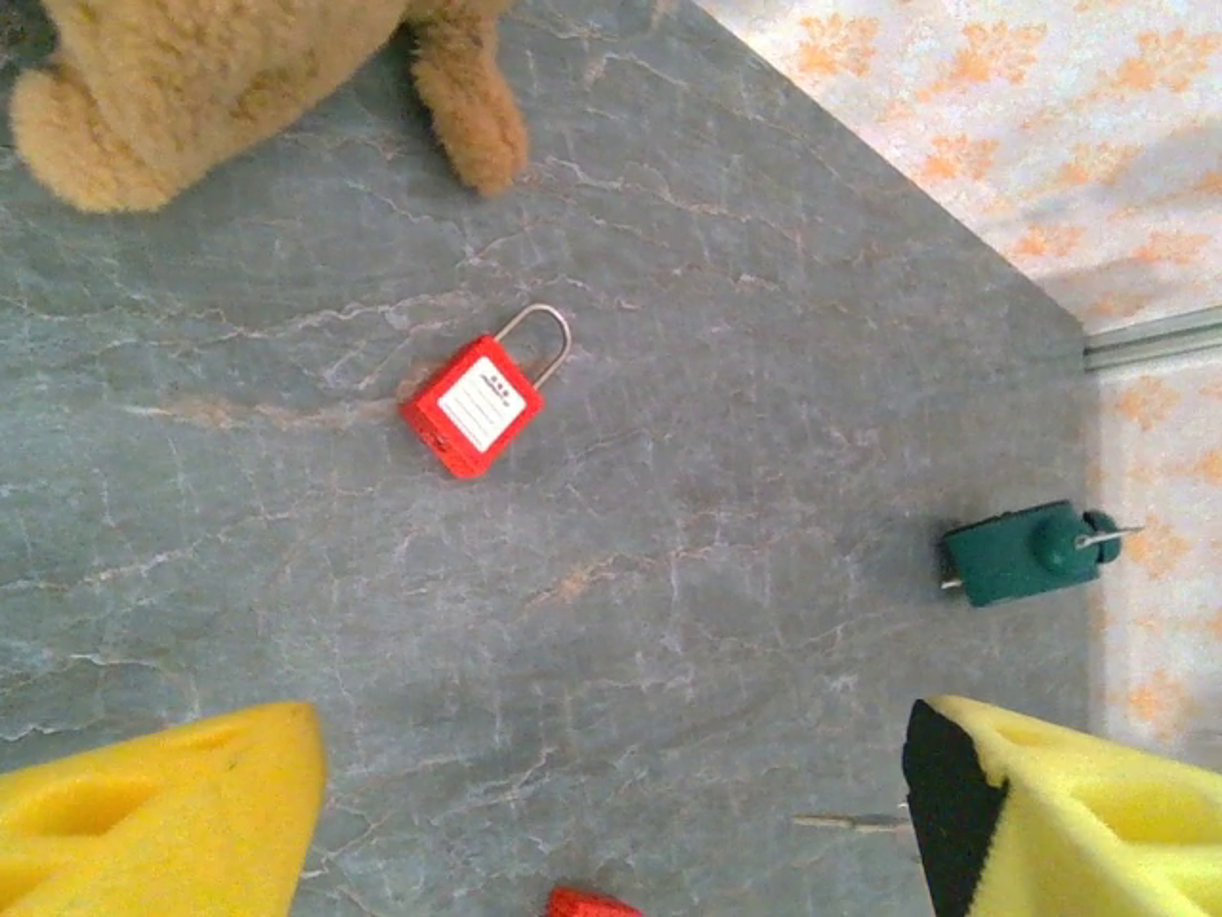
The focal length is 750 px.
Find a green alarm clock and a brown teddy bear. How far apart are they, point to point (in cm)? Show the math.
Green alarm clock: pixel (1024, 554), depth: about 47.4 cm
Brown teddy bear: pixel (230, 77), depth: about 18.8 cm
Difference in the image plane: about 39.5 cm
Depth difference = 47.4 - 18.8 = 28.6 cm
Straight-line distance = sqrt(difference in the image plane^2 + depth difference^2) = sqrt(39.5^2 + 28.6^2) = 48.8 cm
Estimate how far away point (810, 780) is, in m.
0.420
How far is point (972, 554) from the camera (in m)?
0.496
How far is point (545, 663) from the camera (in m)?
0.326
